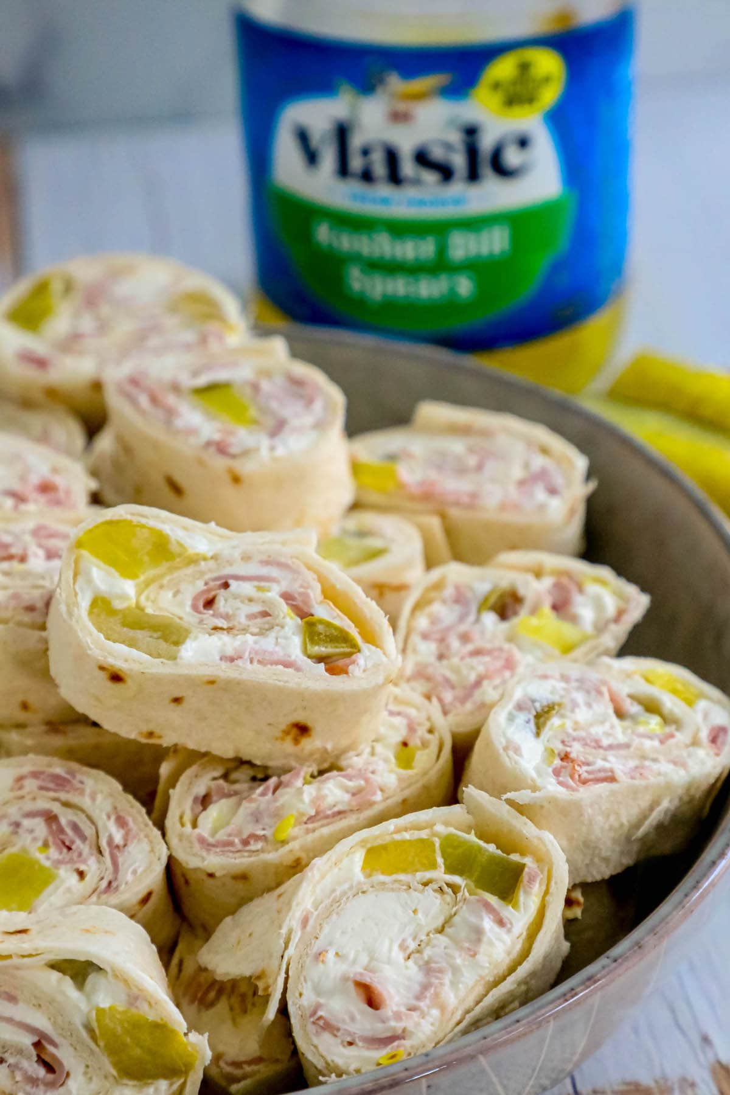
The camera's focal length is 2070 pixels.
[request] Can you tell how far the green pickle slice @ [129, 547] is from the camera? I need it in centimetres.
[reply] 33.3
[request] Can you tell how far the vlasic label @ [438, 180] is from the camera? I need it in centimetres.
[reply] 44.4
[request] Can you tell how far the sliced pinwheel roll @ [403, 936] is from the camera? I need it in centimetres.
[reply] 31.0
[request] Compute the real length of the green pickle slice @ [129, 547]. I need it in centimetres.
[reply] 1.8
[request] Distance, the green pickle slice @ [129, 547] to the vlasic label @ [438, 180]? I need it in centimetres.
[reply] 14.6
